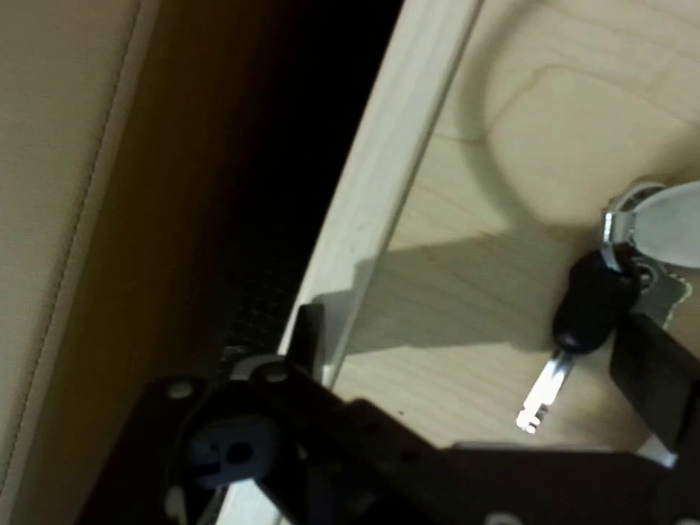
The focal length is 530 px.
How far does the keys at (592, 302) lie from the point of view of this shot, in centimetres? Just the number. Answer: 15
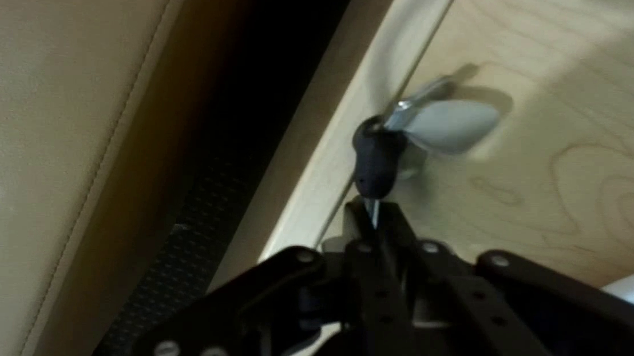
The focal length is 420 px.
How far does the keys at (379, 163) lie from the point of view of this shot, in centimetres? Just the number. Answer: 15
